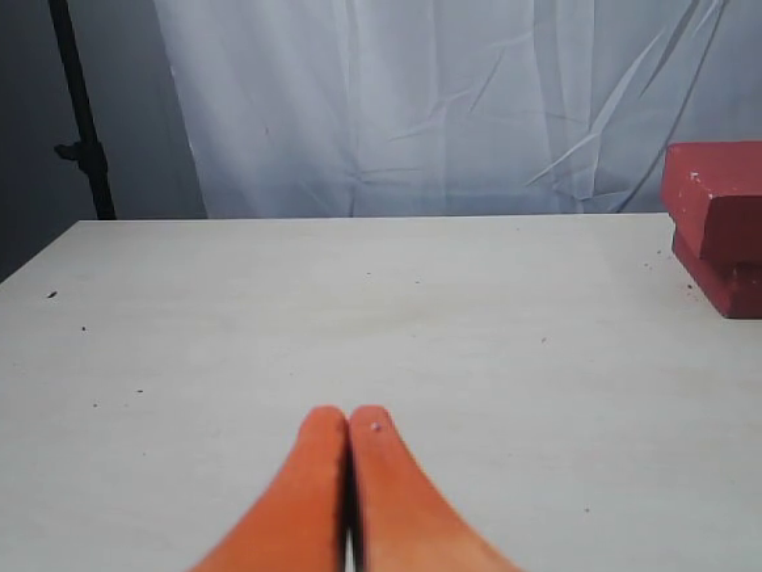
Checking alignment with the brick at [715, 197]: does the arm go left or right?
right

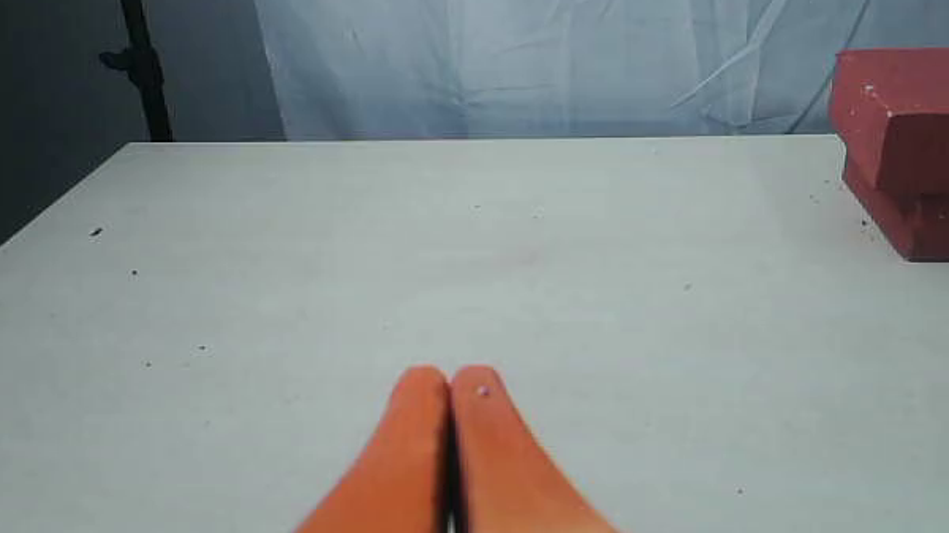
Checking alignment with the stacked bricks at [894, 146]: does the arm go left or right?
right

